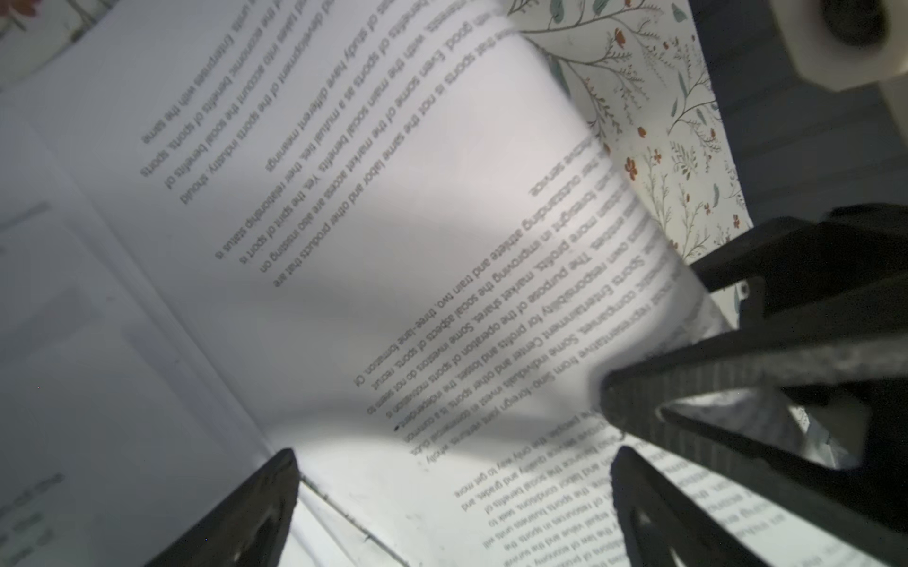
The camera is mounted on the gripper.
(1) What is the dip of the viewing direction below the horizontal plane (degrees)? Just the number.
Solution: 59
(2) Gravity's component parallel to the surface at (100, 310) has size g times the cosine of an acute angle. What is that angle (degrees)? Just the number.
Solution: 90
